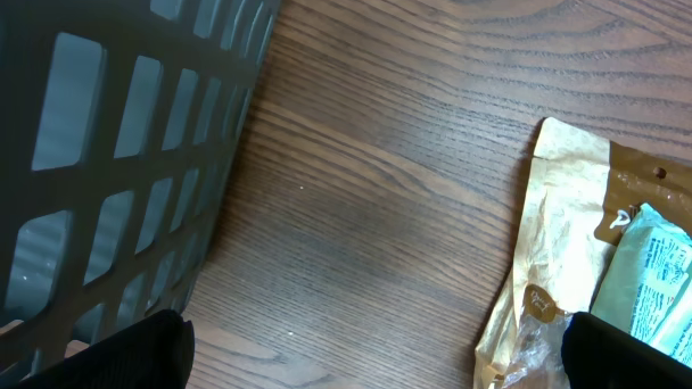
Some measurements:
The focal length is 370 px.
Q: Which way is the teal packet from the gripper, left or right?
A: Right.
Q: How deep is the teal packet relative to the fingertips, in the gripper's pointing direction?
A: 80 mm.
